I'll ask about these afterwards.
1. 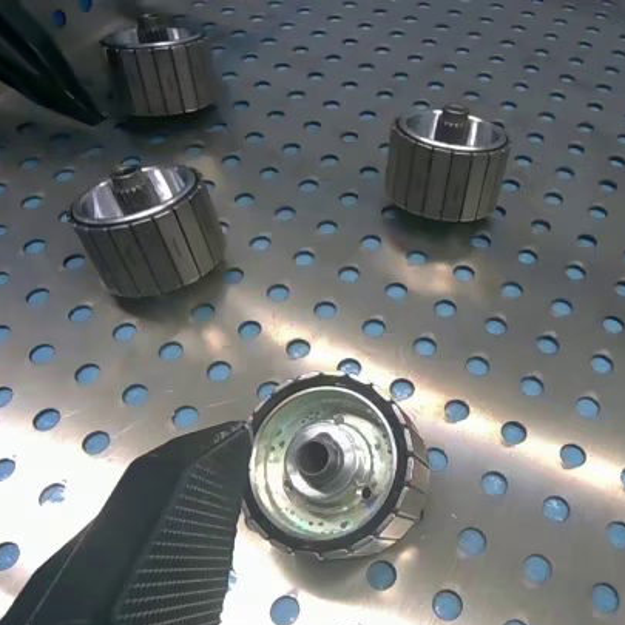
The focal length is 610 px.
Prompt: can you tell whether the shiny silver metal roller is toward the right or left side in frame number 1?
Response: Right

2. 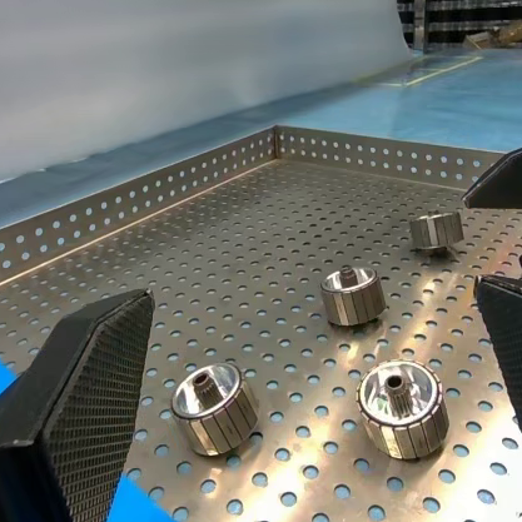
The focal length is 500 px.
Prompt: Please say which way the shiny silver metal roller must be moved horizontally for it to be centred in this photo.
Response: Left

